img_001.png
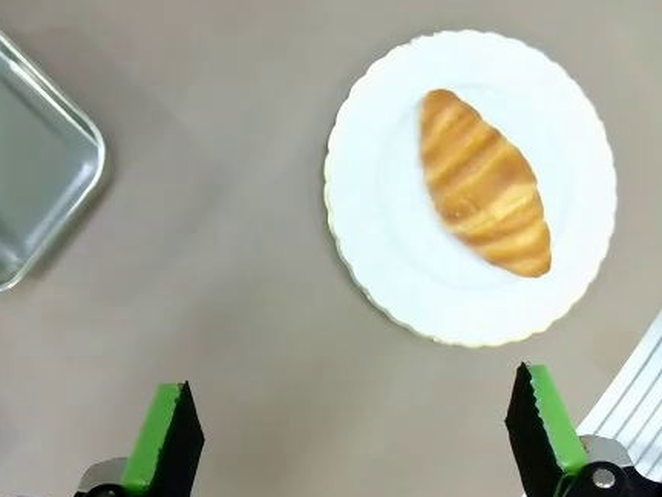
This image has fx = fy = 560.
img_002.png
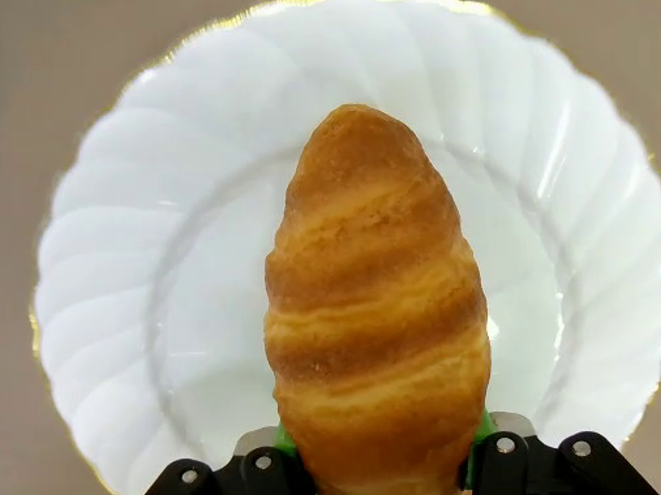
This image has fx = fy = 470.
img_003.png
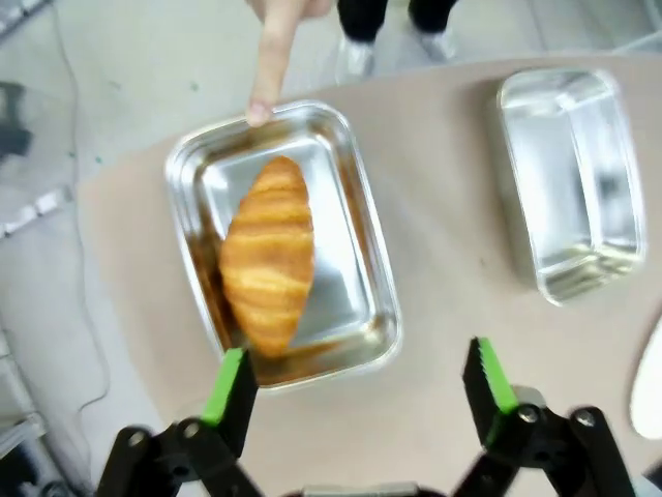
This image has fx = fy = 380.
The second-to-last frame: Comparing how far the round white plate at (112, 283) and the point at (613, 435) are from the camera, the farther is the point at (613, 435).
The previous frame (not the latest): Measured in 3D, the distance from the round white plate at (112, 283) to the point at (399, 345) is 8.9 centimeters.
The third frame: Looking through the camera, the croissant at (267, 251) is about 24.6 centimeters away.
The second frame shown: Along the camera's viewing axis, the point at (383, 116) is 10.4 centimeters out.
